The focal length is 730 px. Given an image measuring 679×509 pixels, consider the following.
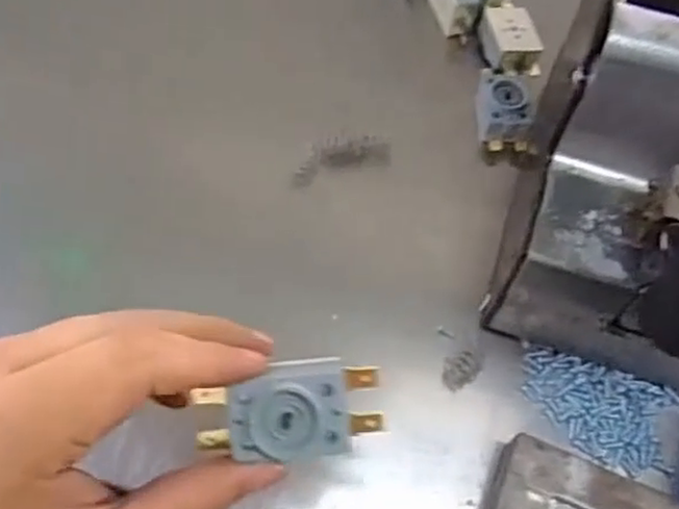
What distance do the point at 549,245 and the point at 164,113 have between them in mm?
929

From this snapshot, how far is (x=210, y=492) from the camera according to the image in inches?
8.75

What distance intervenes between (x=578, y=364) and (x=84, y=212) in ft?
3.305

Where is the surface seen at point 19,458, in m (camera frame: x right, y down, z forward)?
(-0.078, 0.050, 0.178)

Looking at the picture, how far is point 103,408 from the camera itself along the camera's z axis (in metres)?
0.185

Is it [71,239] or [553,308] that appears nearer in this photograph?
[553,308]

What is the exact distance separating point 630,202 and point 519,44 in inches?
6.32

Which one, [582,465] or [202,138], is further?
[202,138]

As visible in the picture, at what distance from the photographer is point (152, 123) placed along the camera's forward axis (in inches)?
45.17

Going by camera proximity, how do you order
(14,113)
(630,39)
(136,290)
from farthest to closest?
(136,290)
(14,113)
(630,39)

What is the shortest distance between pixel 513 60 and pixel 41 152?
0.910m

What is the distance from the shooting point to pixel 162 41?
3.601 feet

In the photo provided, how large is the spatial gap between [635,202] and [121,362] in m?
0.217

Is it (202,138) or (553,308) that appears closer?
(553,308)

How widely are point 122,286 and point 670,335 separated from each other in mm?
1056

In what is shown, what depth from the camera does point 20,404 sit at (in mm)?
178

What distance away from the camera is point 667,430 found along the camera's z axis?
344 mm

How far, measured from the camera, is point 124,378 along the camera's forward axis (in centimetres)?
18.9

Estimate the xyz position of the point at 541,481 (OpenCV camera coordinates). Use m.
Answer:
(0.082, 0.092, 0.303)

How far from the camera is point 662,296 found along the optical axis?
264 mm

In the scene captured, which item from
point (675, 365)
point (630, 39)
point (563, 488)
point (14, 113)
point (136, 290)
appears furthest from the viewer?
point (136, 290)

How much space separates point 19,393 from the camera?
17.9 cm

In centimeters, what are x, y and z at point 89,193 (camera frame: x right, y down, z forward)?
(-41.6, -10.3, 119.4)
